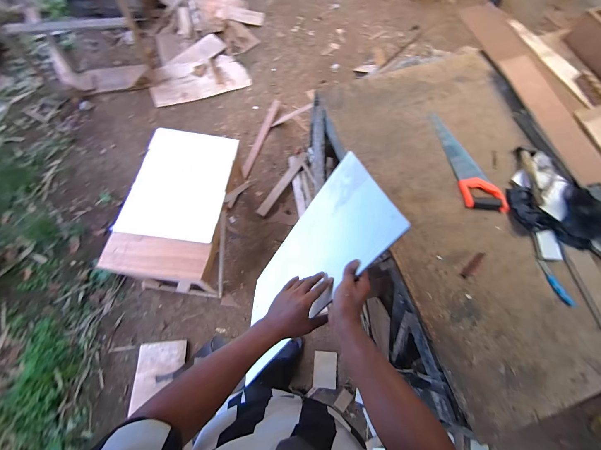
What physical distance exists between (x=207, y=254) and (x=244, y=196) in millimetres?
669

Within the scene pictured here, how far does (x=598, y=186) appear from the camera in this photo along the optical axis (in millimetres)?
735

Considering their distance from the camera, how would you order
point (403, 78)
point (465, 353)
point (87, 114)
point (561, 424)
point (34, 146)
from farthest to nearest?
point (87, 114)
point (34, 146)
point (561, 424)
point (403, 78)
point (465, 353)

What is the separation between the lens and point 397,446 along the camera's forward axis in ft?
1.276

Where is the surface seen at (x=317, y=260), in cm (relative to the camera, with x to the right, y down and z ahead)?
(4.5, 9.3, 67.3)

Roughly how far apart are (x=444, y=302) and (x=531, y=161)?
59.1 centimetres

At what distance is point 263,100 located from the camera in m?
2.119

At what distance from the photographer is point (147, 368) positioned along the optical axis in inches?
53.55

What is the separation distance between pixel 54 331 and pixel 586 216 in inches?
93.89

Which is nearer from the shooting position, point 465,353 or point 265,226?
point 465,353

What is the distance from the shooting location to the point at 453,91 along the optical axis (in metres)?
1.009

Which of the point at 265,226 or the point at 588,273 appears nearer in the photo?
the point at 588,273

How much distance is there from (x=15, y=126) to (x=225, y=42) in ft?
5.694

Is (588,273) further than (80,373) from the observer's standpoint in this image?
No

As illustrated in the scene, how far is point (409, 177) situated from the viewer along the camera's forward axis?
875 millimetres

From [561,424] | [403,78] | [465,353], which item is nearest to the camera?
[465,353]

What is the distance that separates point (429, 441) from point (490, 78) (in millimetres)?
1237

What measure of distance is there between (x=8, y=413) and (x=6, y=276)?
71.2 centimetres

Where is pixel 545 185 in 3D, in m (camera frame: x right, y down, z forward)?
(0.816, -0.133, 0.854)

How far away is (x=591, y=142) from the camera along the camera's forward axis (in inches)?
34.25

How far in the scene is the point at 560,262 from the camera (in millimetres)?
782

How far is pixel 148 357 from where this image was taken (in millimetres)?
1380

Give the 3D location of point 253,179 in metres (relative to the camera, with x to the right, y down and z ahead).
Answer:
(-0.350, -0.335, 1.897)
